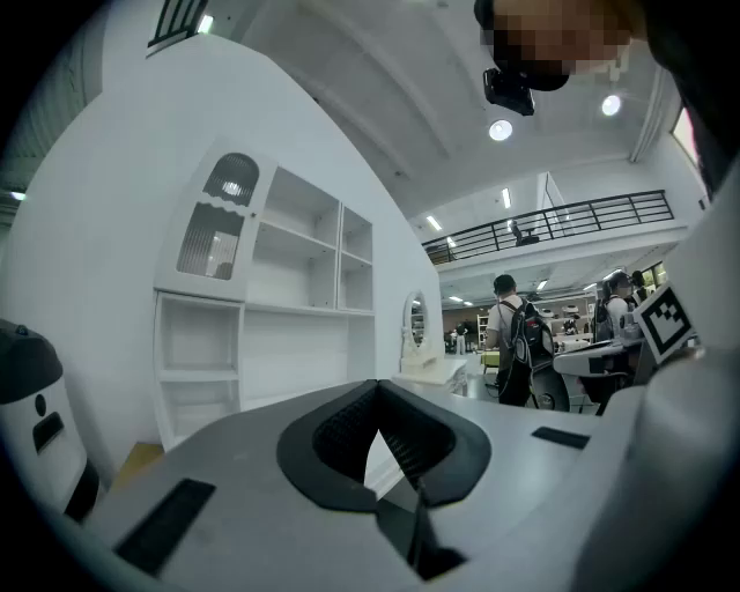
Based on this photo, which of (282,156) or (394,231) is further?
(394,231)

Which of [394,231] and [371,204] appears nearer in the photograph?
[371,204]

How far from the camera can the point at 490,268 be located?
3.61 metres

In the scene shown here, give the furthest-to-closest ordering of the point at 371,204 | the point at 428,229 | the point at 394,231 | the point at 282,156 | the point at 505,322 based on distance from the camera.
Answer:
the point at 428,229, the point at 394,231, the point at 371,204, the point at 505,322, the point at 282,156

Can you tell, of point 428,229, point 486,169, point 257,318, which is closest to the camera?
point 257,318

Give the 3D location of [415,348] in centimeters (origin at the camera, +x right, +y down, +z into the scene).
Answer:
(44.3, 53.5, 169.8)

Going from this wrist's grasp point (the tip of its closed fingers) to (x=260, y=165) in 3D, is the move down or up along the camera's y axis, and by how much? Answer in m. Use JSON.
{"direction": "up", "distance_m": 0.593}

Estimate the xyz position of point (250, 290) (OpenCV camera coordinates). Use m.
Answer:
(-0.567, -0.024, 0.721)

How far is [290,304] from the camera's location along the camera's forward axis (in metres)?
0.64

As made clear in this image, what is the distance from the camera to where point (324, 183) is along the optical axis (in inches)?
42.82

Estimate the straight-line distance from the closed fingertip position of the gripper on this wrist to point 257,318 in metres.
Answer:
0.84

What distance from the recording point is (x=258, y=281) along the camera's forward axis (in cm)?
75.5

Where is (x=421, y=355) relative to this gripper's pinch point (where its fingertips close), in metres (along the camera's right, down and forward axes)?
(0.512, 0.574, 1.631)

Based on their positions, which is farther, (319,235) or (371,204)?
(371,204)

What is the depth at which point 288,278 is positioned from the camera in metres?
0.88

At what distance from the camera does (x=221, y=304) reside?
1.475ft

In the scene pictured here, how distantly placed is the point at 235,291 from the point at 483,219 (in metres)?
6.38

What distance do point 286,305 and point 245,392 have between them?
48.2 cm

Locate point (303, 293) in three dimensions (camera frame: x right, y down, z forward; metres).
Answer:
(-0.380, -0.015, 0.934)

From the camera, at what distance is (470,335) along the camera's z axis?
20.579 feet

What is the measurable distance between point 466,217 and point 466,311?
3535 millimetres

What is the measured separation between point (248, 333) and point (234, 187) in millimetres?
616

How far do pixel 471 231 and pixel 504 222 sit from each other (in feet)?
2.93

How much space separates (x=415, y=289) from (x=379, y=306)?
74.9 cm

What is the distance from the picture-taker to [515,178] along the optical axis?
11.551 ft

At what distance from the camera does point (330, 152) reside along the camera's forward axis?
116.5 centimetres

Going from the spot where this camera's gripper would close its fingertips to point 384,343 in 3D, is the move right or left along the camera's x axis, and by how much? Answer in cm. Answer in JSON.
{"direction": "right", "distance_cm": 9.6}
